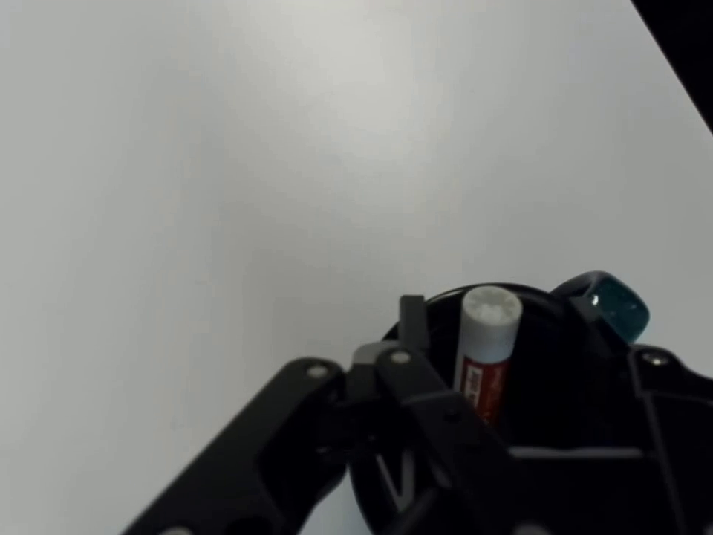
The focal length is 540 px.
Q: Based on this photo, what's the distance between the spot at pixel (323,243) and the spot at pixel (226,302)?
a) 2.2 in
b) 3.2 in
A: a) 2.2 in
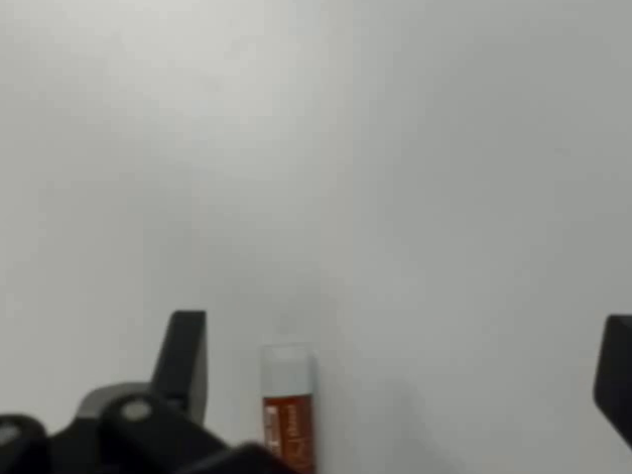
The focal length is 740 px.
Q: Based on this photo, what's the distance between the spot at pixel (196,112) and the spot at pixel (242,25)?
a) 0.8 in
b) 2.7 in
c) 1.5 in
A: c) 1.5 in
